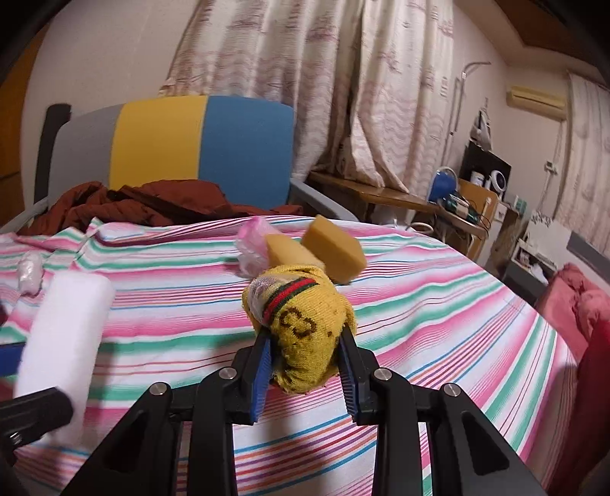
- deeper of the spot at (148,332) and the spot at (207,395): spot at (148,332)
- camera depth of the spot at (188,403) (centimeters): 6.3
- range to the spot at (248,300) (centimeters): 12.1
